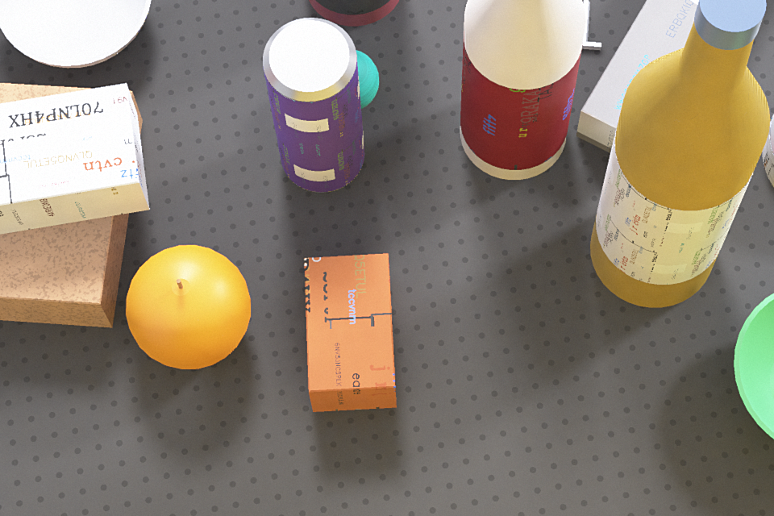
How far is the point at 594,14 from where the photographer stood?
1.114 meters

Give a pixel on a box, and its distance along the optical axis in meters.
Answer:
[349,333], 0.994 meters

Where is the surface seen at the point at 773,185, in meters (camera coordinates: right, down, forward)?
(0.240, -0.045, 1.061)

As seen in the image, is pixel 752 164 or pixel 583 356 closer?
pixel 752 164

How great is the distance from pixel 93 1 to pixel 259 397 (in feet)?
0.966

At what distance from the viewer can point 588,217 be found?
3.485 ft

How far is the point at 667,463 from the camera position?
100.4 cm

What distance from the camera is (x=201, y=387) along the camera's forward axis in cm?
102.7

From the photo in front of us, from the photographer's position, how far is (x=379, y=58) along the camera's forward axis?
1106 mm

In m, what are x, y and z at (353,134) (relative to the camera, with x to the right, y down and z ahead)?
(-0.020, -0.074, 1.017)

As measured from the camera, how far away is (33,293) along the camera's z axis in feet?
3.302

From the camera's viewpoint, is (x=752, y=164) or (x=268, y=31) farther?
(x=268, y=31)

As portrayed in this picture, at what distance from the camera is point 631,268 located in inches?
39.09

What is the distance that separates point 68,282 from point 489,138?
26.4 cm

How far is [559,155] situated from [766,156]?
12.8 centimetres

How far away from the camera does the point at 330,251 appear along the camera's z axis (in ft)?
3.471

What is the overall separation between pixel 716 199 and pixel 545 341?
18.0cm
